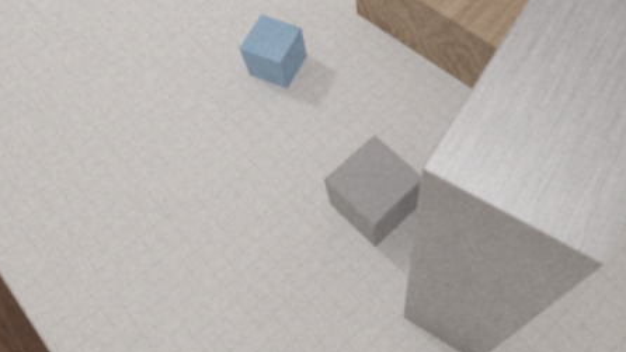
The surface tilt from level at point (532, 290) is 90 degrees.
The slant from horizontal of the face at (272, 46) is 0 degrees.
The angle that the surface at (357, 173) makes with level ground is 0 degrees.
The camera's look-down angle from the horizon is 65 degrees.
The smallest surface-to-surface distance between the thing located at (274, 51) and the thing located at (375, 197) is 0.076 m.
